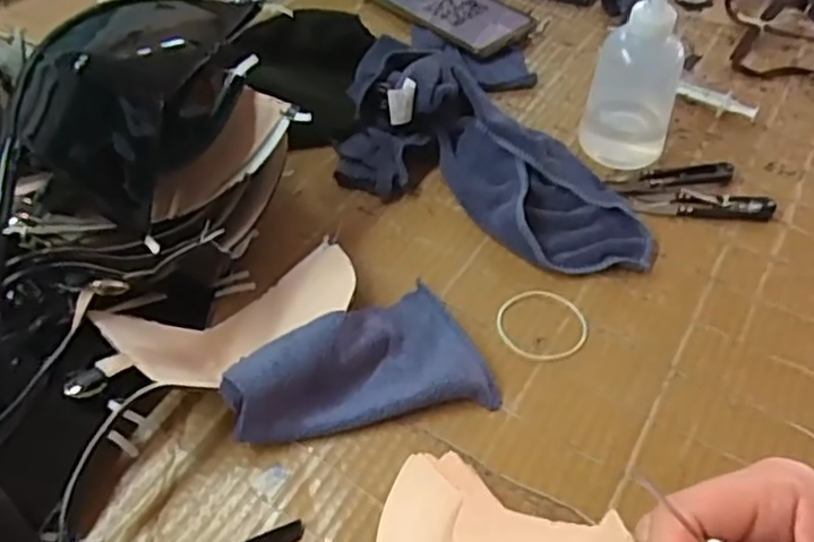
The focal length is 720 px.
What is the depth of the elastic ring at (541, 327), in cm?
45.0
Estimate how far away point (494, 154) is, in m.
0.48
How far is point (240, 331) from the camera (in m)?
0.40
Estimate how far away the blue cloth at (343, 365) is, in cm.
41.0
